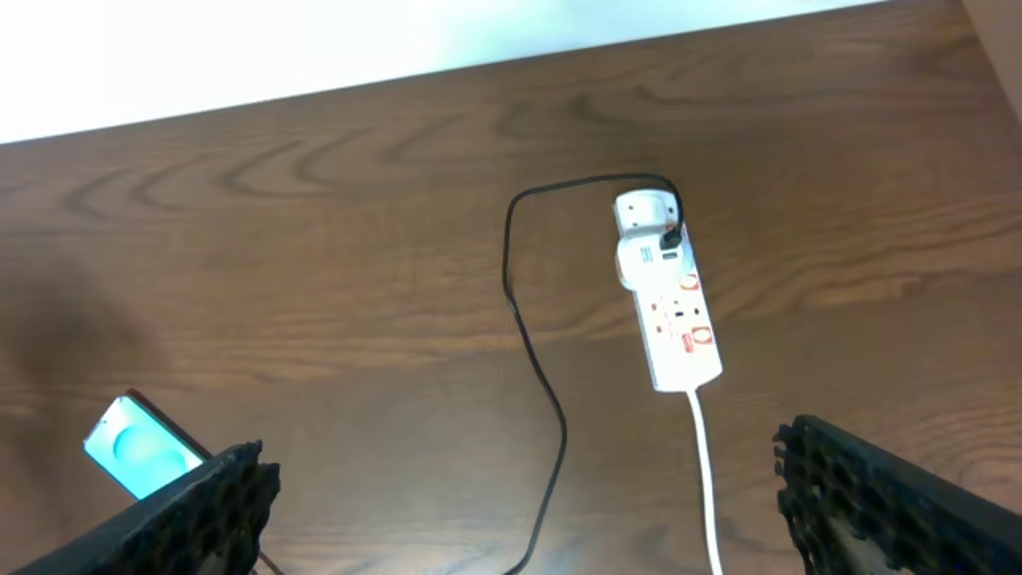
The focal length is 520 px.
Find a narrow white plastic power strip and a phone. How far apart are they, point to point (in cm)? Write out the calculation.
Narrow white plastic power strip: at (658, 272), depth ~ 48.6 cm
Phone: at (133, 444), depth ~ 53.1 cm
Difference across the image ~ 55.7 cm
Depth difference = 53.1 - 48.6 = 4.5 cm
Distance = sqrt(difference across the image**2 + depth difference**2) = sqrt(55.7**2 + 4.5**2) = 55.9 cm
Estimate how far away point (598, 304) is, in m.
0.540
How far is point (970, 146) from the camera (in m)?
0.555
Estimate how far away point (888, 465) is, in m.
0.069
